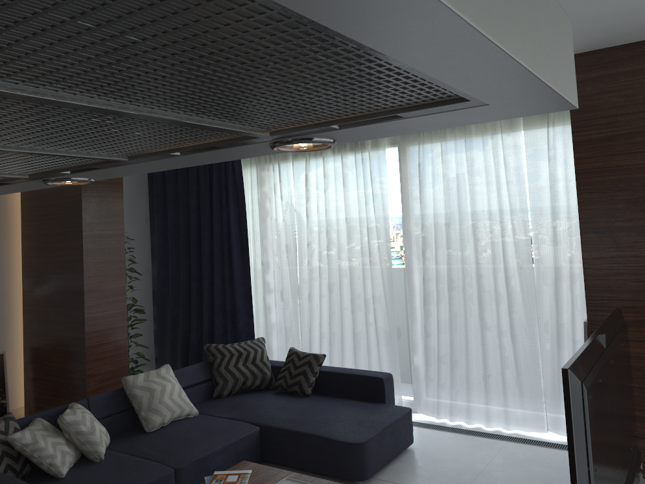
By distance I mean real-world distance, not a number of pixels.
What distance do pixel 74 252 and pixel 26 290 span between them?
0.92m

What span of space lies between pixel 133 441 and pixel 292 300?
2292 mm

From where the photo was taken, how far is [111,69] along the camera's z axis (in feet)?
0.79

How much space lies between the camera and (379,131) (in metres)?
0.41

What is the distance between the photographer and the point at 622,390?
7.76ft

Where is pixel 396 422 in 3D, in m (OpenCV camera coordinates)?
(0.55, 1.33, 4.38)

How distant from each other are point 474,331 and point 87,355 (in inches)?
136

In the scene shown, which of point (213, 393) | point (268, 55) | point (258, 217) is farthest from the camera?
point (258, 217)

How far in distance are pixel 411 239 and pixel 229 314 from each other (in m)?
2.40

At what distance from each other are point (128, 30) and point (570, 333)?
15.9 ft

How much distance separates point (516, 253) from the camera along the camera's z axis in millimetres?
4705

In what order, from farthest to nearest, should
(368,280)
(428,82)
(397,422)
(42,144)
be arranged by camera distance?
(368,280)
(397,422)
(42,144)
(428,82)

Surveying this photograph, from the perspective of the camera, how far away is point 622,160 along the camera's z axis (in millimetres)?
2754

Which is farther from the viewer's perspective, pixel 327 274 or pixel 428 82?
pixel 327 274

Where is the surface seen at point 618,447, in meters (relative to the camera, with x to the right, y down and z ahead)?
(1.08, 0.75, 2.17)

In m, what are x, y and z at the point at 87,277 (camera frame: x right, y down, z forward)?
(-2.16, 0.32, 5.30)

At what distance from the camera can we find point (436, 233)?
5091 mm

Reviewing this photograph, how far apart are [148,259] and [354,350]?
3.01 metres

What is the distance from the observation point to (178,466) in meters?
3.76

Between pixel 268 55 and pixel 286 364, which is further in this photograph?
pixel 286 364

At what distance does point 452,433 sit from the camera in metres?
4.89

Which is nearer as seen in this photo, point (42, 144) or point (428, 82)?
point (428, 82)

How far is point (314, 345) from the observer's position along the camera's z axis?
5.96m
